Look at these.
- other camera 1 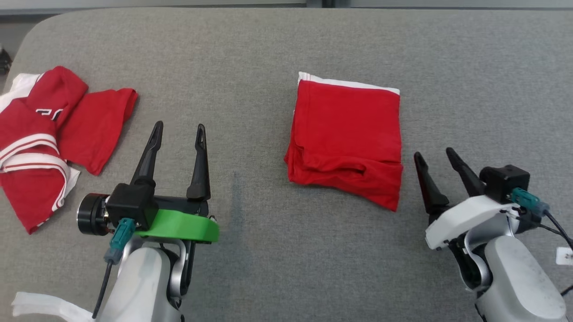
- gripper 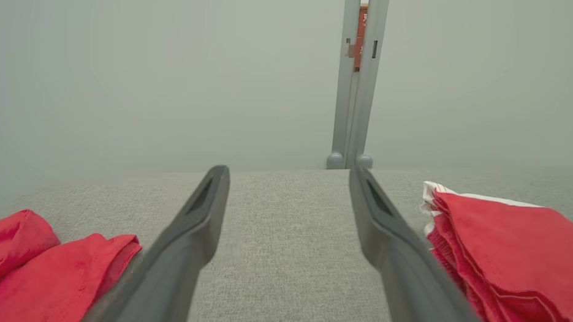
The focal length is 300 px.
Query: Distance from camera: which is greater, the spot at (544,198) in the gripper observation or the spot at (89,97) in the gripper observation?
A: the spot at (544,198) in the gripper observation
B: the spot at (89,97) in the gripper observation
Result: B
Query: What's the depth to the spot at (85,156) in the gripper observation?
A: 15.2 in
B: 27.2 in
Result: B
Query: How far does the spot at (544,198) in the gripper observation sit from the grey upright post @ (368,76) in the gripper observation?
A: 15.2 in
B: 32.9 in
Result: A
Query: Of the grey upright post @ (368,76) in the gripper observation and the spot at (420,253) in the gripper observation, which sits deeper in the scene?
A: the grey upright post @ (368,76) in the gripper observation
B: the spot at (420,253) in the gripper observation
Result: A
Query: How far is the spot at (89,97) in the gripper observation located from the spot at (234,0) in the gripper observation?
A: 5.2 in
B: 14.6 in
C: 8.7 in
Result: B
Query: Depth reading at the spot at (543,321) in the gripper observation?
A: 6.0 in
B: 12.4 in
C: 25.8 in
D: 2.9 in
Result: A
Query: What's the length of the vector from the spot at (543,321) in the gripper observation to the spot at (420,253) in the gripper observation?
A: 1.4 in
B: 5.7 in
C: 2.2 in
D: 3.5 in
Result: B
